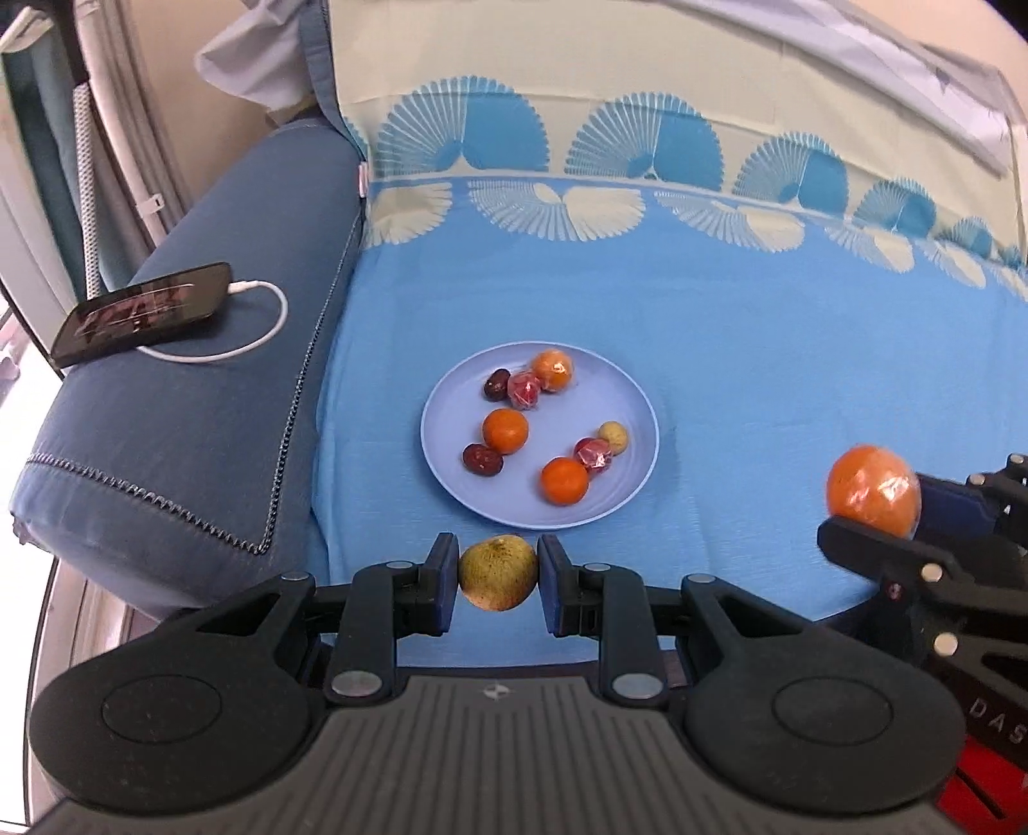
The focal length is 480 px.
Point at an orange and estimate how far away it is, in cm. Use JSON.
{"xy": [562, 480], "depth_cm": 35.7}
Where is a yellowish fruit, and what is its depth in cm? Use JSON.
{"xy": [498, 572], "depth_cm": 12.9}
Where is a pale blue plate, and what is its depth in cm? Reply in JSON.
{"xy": [601, 392], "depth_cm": 43.8}
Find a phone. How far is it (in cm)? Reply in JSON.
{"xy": [162, 308], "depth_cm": 28.1}
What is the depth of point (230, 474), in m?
0.279
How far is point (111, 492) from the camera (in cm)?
20.8
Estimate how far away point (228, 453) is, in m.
0.281
